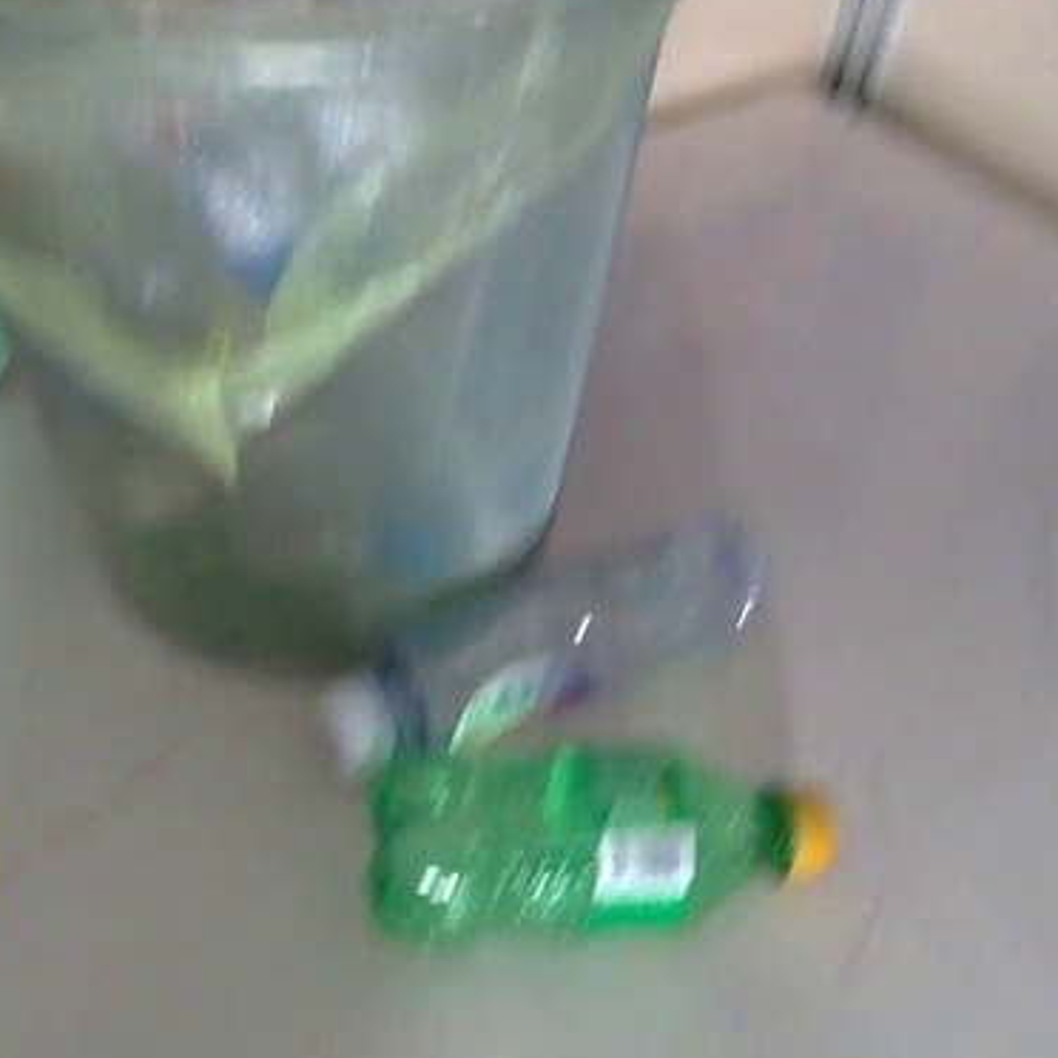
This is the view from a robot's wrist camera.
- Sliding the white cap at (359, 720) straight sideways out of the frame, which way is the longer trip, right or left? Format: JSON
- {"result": "right"}
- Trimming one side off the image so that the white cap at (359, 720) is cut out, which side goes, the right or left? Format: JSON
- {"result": "left"}
